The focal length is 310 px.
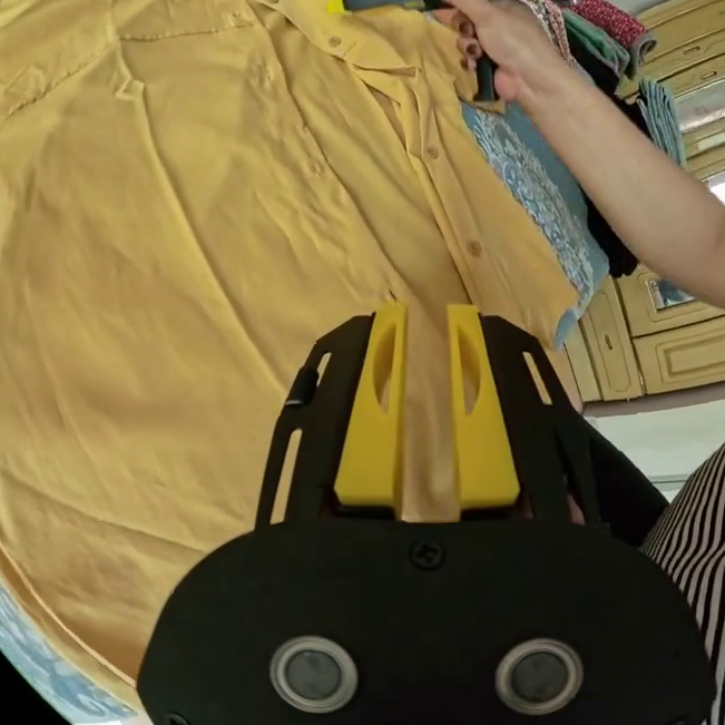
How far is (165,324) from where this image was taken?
0.640 ft

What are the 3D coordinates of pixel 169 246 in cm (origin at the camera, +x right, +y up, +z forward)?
(-14.6, 7.8, 20.0)

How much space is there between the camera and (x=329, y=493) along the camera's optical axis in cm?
7.0

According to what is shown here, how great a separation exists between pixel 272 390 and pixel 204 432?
5.7 centimetres

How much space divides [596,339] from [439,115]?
2.02 metres

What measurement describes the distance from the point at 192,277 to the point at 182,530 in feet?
0.56

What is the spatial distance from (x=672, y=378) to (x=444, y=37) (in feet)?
7.64

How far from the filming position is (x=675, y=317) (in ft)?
4.14

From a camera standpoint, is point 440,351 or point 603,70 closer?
point 440,351

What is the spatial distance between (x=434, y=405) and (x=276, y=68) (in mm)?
414

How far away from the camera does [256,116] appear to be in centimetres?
23.9

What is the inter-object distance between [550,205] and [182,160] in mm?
768

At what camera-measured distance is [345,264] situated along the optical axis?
277 mm

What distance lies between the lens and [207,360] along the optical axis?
0.683 ft

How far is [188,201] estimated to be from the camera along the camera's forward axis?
0.683ft

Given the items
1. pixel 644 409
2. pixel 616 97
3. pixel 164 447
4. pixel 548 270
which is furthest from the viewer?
pixel 644 409

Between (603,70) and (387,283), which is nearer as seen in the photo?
(387,283)

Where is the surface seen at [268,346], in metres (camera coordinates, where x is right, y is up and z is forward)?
(-0.070, 0.010, 0.232)

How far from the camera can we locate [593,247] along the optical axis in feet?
2.39

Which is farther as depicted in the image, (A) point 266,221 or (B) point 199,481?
(A) point 266,221

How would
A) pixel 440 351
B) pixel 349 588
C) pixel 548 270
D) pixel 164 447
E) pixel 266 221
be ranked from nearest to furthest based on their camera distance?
pixel 349 588 → pixel 164 447 → pixel 266 221 → pixel 440 351 → pixel 548 270

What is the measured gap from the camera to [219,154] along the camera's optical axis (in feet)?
0.73

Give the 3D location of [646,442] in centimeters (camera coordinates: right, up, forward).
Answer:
(200.7, -68.0, 162.8)
